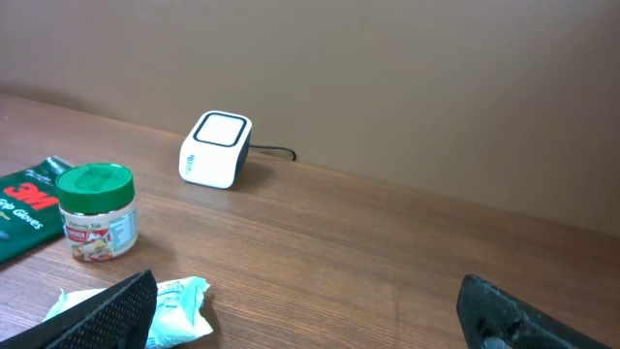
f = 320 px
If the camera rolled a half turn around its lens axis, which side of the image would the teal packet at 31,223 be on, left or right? Right
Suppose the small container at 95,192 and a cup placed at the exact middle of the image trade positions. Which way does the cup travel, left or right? Left
